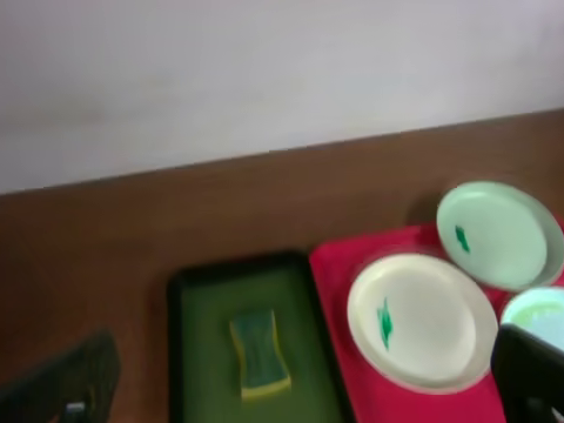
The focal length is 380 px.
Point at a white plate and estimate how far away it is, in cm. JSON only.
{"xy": [430, 346], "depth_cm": 47.0}
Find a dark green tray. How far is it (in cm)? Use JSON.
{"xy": [221, 289], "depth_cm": 52.0}
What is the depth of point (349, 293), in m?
0.500
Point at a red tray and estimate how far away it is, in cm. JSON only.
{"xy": [385, 404], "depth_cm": 42.4}
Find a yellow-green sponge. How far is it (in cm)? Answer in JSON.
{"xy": [266, 377], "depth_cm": 42.1}
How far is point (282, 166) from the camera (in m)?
0.705
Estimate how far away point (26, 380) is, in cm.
6.8
